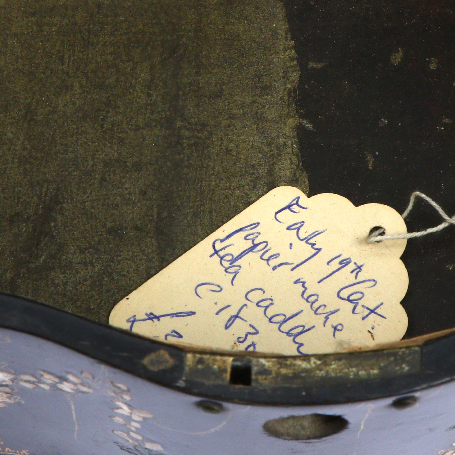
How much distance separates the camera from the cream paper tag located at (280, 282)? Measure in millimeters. 210 millimetres
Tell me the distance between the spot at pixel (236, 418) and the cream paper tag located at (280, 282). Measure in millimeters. 41 millimetres
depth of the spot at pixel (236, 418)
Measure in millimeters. 172 millimetres
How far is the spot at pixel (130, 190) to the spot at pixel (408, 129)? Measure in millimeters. 47 millimetres
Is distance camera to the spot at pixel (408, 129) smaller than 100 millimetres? no
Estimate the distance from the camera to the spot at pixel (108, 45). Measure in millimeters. 221 millimetres
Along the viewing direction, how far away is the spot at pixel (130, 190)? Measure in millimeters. 215 millimetres
